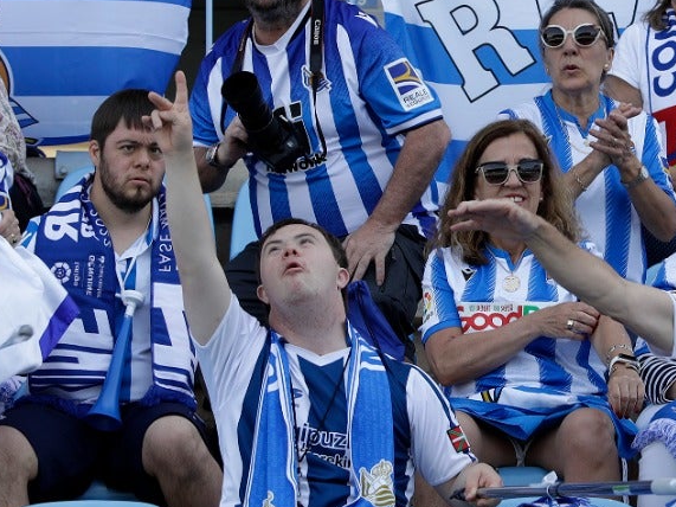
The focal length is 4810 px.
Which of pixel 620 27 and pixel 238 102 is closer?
pixel 238 102

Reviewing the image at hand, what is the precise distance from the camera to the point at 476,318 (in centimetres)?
1148

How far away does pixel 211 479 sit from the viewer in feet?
35.2

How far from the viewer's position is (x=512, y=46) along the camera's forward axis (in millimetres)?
14895

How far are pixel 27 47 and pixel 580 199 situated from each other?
8.77ft

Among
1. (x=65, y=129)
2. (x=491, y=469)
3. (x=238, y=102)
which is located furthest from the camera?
(x=65, y=129)

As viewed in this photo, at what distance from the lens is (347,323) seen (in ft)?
34.3

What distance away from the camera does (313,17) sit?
13111 millimetres

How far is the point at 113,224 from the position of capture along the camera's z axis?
1185 cm

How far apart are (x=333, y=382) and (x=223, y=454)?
0.91ft

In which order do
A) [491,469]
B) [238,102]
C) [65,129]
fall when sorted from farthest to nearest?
[65,129], [238,102], [491,469]

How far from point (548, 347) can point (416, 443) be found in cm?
125

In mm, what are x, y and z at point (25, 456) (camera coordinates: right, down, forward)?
(-694, 451, 10730)

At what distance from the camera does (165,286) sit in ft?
37.9

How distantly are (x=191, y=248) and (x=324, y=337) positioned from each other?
1.89 feet

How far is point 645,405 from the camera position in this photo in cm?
1097

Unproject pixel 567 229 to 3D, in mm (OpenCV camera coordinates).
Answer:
(556, -59, 11645)

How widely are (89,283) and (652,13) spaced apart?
3.04m

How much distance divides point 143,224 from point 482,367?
3.71ft

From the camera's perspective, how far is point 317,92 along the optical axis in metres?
12.9

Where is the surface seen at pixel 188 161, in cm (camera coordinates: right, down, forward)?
(-30, -19, 977)

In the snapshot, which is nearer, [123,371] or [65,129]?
[123,371]

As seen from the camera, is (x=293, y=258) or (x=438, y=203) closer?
(x=293, y=258)
